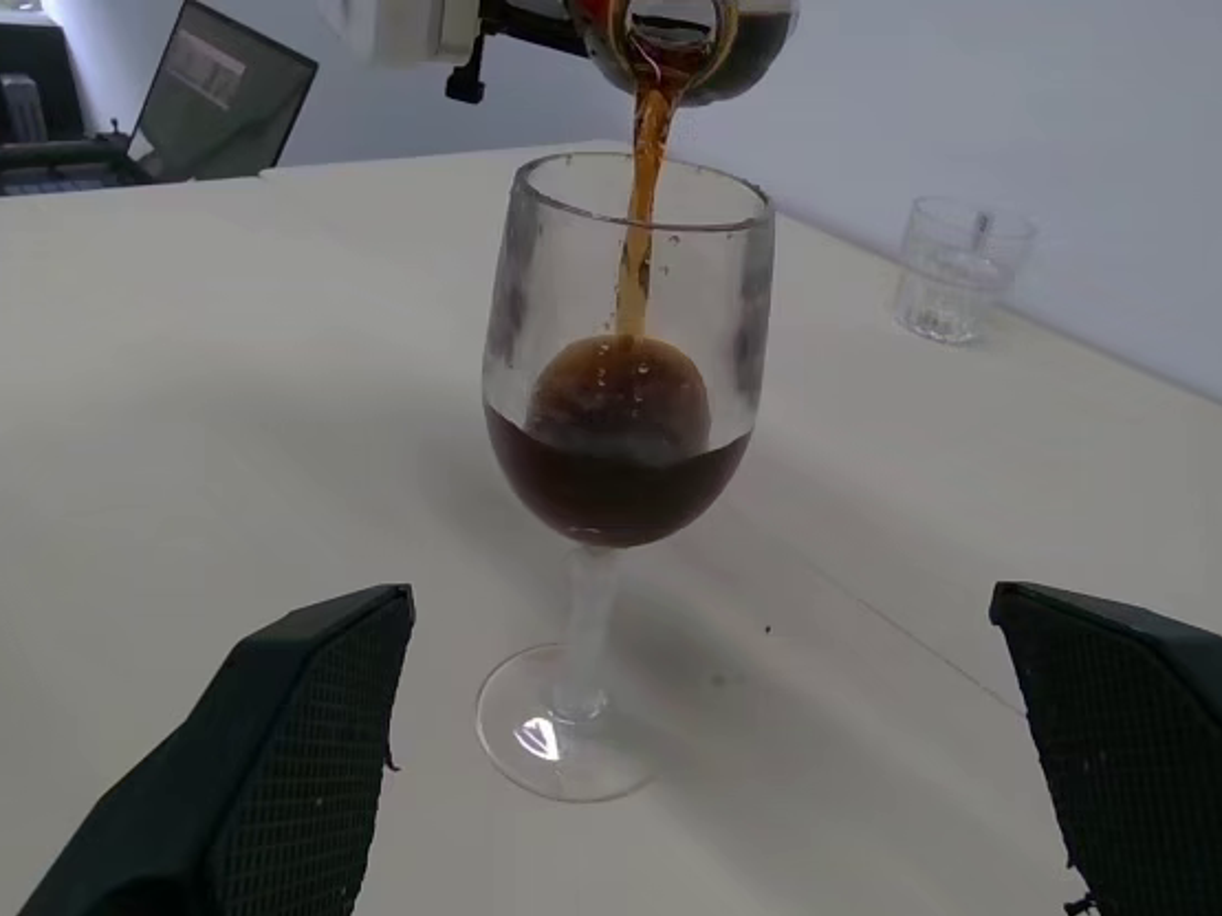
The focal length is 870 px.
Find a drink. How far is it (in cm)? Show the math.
Position in the image: (611, 461)
Edges: (529, 507), (702, 381)
Apparent size = sqrt((702 - 529)^2 + (507 - 381)^2) = 214 px
True size ≈ 5.3 cm
Distance = focal length * true size / apparent size = 870 * 5.3 / 214 = 21.5 cm
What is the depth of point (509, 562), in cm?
35.3
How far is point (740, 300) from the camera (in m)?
0.192
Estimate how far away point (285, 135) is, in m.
0.886
